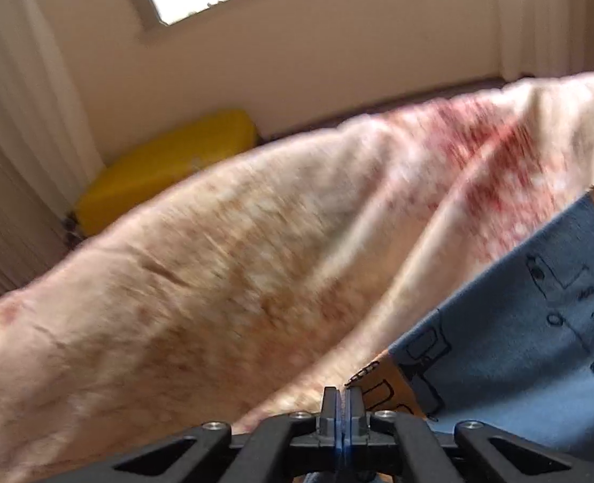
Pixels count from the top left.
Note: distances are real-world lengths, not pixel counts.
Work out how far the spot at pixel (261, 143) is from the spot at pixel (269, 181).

124.6 centimetres

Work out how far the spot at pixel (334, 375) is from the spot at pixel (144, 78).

137.2 centimetres

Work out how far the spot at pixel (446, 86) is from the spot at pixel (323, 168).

145.0 centimetres

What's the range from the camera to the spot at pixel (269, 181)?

28.8 centimetres

